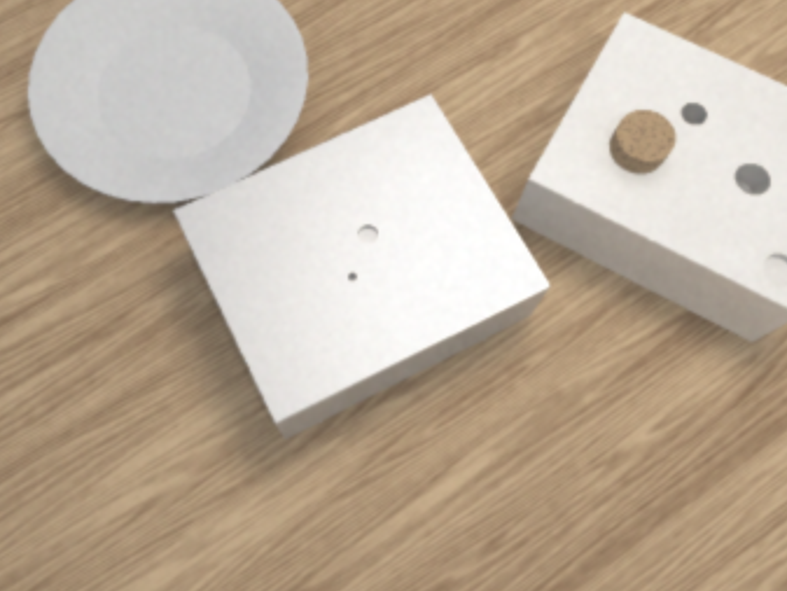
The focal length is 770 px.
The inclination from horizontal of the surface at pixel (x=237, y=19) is 24 deg.
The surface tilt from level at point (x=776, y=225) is 0 deg.
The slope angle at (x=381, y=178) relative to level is 0 deg.
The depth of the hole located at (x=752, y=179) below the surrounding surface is 20 mm.
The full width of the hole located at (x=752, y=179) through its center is 20 mm.
